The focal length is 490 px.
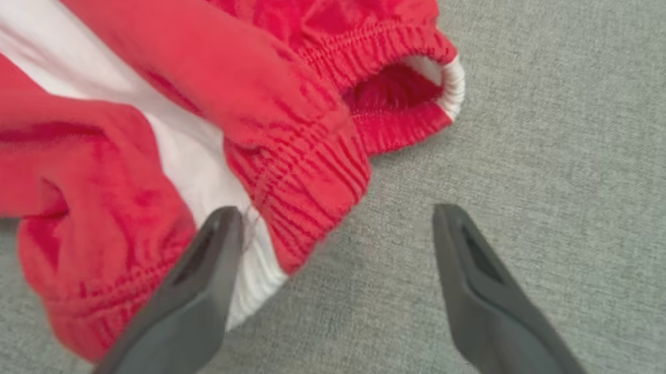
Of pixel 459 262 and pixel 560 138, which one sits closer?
pixel 459 262

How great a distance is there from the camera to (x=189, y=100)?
4.51 inches

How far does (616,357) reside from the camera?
0.15m

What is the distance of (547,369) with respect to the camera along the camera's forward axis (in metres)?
0.07

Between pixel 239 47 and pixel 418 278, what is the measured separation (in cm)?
8.8

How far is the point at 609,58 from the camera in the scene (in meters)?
0.19

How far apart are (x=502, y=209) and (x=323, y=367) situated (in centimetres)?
7.7

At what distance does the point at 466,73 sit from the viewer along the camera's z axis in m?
0.18

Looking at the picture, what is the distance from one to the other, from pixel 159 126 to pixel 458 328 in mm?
86

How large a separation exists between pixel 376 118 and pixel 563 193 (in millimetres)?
67

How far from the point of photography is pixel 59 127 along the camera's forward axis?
120mm

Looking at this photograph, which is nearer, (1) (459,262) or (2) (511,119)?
(1) (459,262)

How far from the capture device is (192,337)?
8.1cm

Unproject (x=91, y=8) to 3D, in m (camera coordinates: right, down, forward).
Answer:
(-0.066, -0.049, 0.128)

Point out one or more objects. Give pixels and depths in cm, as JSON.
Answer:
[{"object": "waistband", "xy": [319, 171], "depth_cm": 10.0}]

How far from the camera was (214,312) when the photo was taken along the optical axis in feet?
0.28

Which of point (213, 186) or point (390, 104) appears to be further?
point (390, 104)

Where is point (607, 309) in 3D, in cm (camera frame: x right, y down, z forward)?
(8.5, 3.8, 15.2)
